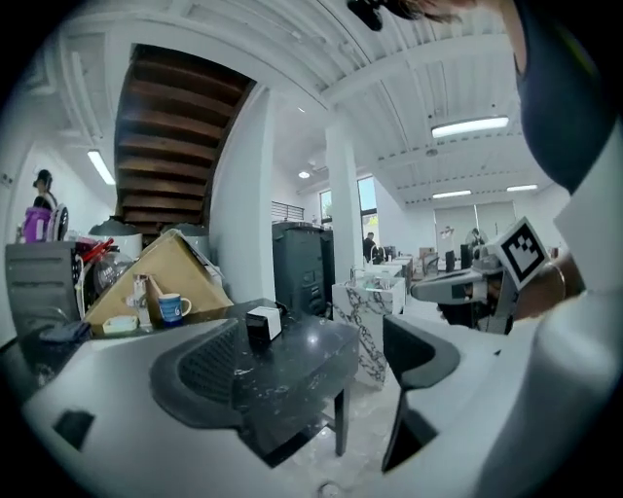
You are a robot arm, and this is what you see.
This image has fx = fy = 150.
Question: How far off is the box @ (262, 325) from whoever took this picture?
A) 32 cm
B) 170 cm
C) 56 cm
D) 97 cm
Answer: A)

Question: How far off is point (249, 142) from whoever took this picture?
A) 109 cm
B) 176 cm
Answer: A)

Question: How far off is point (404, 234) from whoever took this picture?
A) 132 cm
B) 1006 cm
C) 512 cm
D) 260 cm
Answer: C)

